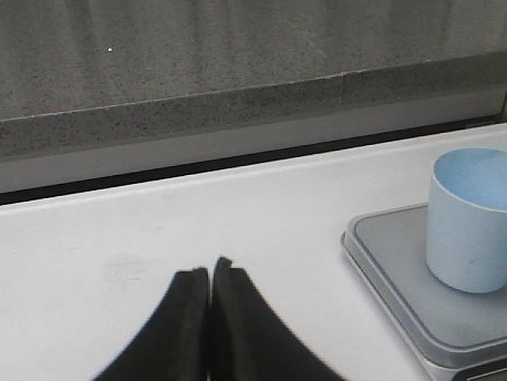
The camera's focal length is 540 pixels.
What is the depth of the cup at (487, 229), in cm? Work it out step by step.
Physical span: about 10.0 cm
Edge pixels: (478, 293), (499, 149)
Span in pixels = sqrt((499 - 478)^2 + (293 - 149)^2) = 146 px
Distance from the camera = focal length * physical span / span in pixels = 540 * 10.0 / 146 = 37.0 cm
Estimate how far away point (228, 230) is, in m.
0.512
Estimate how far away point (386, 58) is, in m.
0.592
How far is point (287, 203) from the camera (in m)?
0.544
